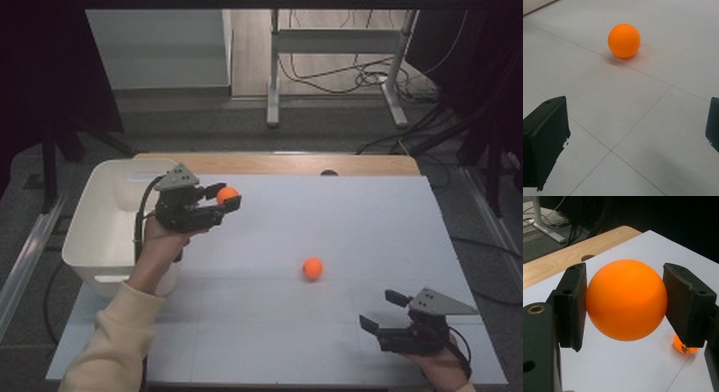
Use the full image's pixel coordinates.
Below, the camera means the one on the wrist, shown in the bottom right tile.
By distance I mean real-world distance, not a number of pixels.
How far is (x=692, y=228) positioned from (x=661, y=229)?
0.244 metres

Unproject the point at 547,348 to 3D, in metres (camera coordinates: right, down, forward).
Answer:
(-0.022, 0.016, 0.056)

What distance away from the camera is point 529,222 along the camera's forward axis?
1.974m

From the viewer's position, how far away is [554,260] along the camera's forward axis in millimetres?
481

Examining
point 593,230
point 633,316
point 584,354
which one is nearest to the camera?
point 633,316

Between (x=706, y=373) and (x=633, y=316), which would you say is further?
(x=706, y=373)

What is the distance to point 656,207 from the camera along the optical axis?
1367 mm

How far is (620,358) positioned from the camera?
0.951 ft

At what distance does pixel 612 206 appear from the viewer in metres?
1.537

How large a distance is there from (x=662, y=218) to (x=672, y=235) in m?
0.144

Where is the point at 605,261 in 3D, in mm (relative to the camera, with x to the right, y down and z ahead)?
(-40, -80, 471)

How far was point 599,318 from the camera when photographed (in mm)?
96

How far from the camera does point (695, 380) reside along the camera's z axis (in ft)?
0.932

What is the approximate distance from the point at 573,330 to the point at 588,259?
15.76 inches

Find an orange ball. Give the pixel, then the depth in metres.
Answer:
[626,300], 0.090 metres

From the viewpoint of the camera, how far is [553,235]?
5.999ft

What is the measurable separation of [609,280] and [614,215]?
164.6 centimetres

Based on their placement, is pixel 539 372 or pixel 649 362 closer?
pixel 539 372
